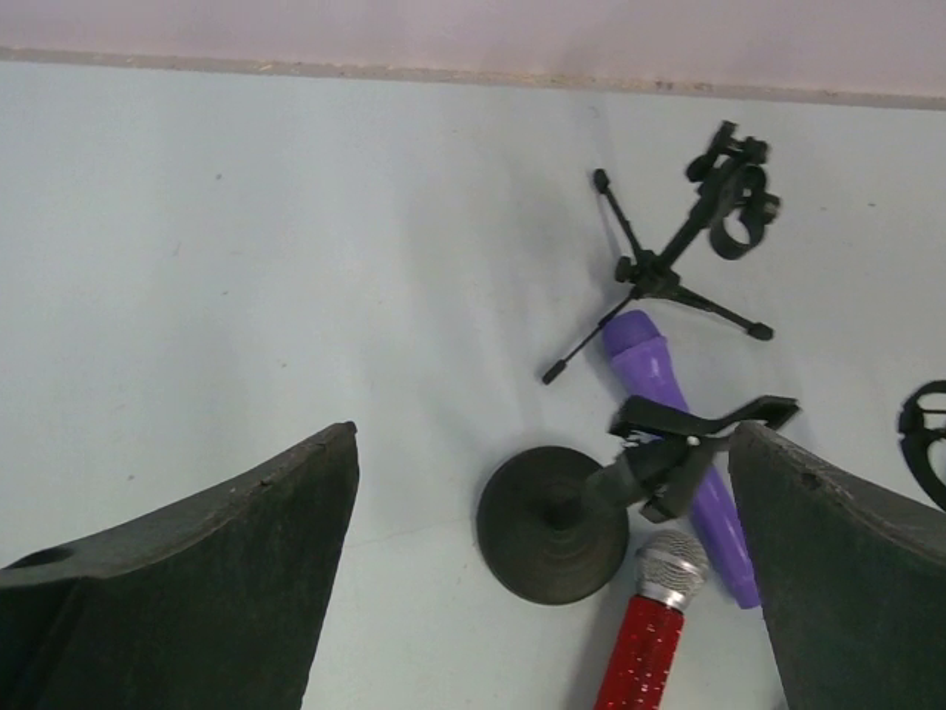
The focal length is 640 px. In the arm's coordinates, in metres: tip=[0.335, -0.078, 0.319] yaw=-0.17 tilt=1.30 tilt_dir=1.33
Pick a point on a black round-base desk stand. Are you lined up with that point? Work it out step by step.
Black round-base desk stand: at (552, 546)
Spot straight below the gripper: (442, 568)
Gap right in the image ≈ 0.073 m
Gap up in the image ≈ 0.014 m
Image right, in the arm's axes = (cos(yaw), sin(yaw)) = (cos(-0.17), sin(-0.17)) = (0.986, -0.169)
Image up, in the arm's axes = (-sin(yaw), cos(yaw)) = (0.169, 0.986)
Move = gap right × image right + gap up × image up = 0.073 × (0.986, -0.169) + 0.014 × (0.169, 0.986) = (0.074, 0.001) m
Target = tip + move = (0.335, -0.078) + (0.074, 0.001) = (0.409, -0.077) m
Length of the move = √(0.074² + 0.001²) = 0.074 m
Lined up (within 0.02 m)? 0.074 ≥ 0.02, so no
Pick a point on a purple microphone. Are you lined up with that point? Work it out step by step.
Purple microphone: at (634, 340)
Spot straight below the gripper: (442, 568)
Gap right in the image ≈ 0.130 m
Gap up in the image ≈ 0.162 m
Image right, in the arm's axes = (cos(yaw), sin(yaw)) = (cos(-0.17), sin(-0.17)) = (0.986, -0.169)
Image up, in the arm's axes = (-sin(yaw), cos(yaw)) = (0.169, 0.986)
Move = gap right × image right + gap up × image up = 0.130 × (0.986, -0.169) + 0.162 × (0.169, 0.986) = (0.156, 0.138) m
Target = tip + move = (0.335, -0.078) + (0.156, 0.138) = (0.491, 0.060) m
Length of the move = √(0.156² + 0.138²) = 0.208 m
Lined up (within 0.02 m)? 0.208 ≥ 0.02, so no
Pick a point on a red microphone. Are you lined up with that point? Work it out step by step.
Red microphone: at (673, 565)
Spot straight below the gripper: (442, 568)
Gap right in the image ≈ 0.148 m
Gap up in the image ≈ 0.000 m
Image right, in the arm's axes = (cos(yaw), sin(yaw)) = (cos(-0.17), sin(-0.17)) = (0.986, -0.169)
Image up, in the arm's axes = (-sin(yaw), cos(yaw)) = (0.169, 0.986)
Move = gap right × image right + gap up × image up = 0.148 × (0.986, -0.169) + 0.000 × (0.169, 0.986) = (0.146, -0.025) m
Target = tip + move = (0.335, -0.078) + (0.146, -0.025) = (0.481, -0.103) m
Length of the move = √(0.146² + (-0.025)²) = 0.148 m
Lined up (within 0.02 m)? 0.148 ≥ 0.02, so no
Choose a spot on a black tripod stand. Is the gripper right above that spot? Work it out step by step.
Black tripod stand: at (726, 170)
Spot straight below the gripper: (442, 568)
Gap right in the image ≈ 0.144 m
Gap up in the image ≈ 0.215 m
Image right, in the arm's axes = (cos(yaw), sin(yaw)) = (cos(-0.17), sin(-0.17)) = (0.986, -0.169)
Image up, in the arm's axes = (-sin(yaw), cos(yaw)) = (0.169, 0.986)
Move = gap right × image right + gap up × image up = 0.144 × (0.986, -0.169) + 0.215 × (0.169, 0.986) = (0.178, 0.188) m
Target = tip + move = (0.335, -0.078) + (0.178, 0.188) = (0.513, 0.110) m
Length of the move = √(0.178² + 0.188²) = 0.259 m
Lined up (within 0.02 m)? 0.259 ≥ 0.02, so no
